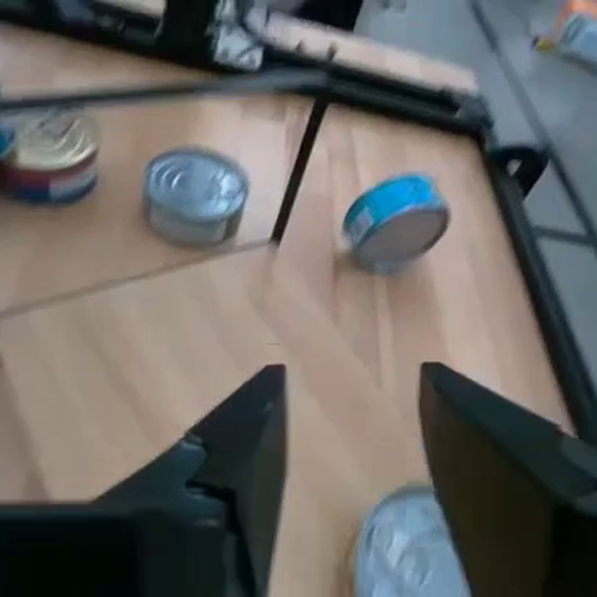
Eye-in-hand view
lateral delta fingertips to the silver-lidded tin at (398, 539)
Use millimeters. 37 right
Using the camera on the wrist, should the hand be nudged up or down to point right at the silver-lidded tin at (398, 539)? down
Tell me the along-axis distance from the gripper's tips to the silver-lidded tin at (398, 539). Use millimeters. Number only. 106
